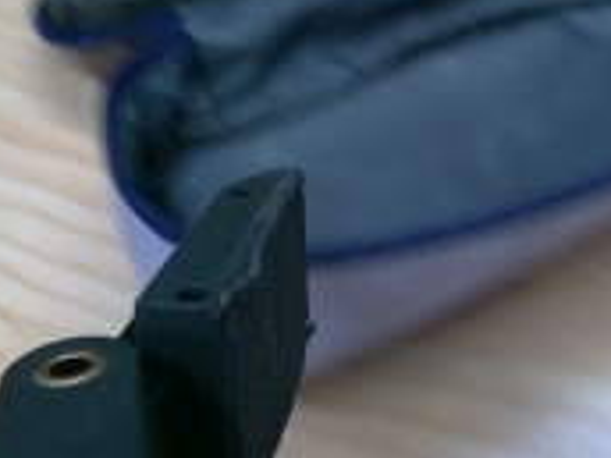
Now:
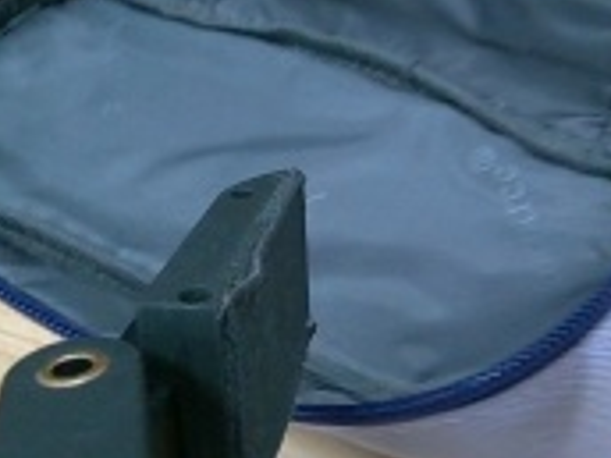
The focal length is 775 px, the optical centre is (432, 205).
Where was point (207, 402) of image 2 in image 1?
on the gripper
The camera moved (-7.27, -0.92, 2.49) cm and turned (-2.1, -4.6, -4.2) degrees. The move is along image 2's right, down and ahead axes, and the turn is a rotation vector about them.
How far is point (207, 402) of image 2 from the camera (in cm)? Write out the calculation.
In image 1: it moves with the camera, so can't triangulate
Estimated depth ≈ 6.9 cm
